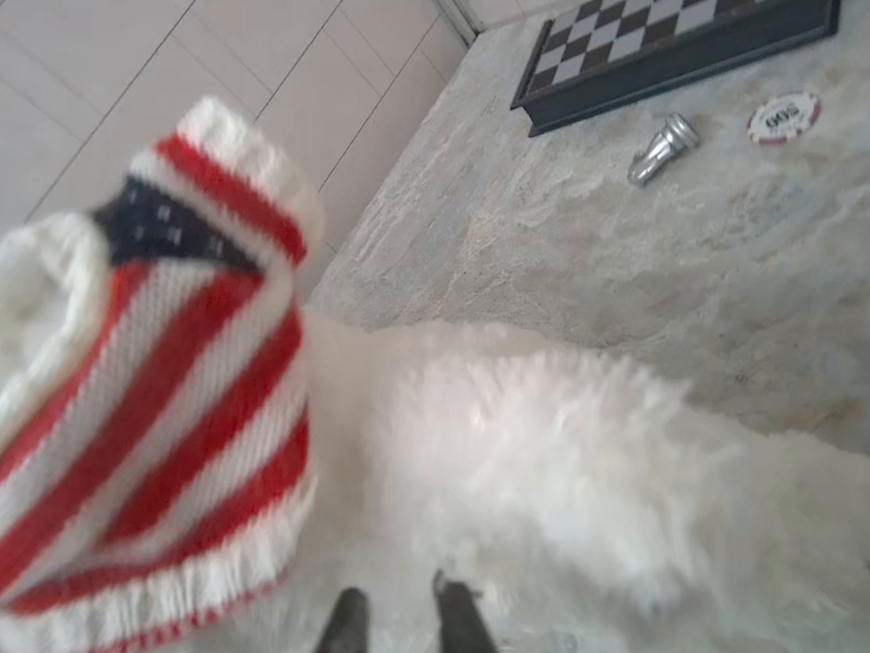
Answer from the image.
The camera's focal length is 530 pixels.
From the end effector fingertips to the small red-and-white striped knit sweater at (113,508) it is 6.6 centimeters.
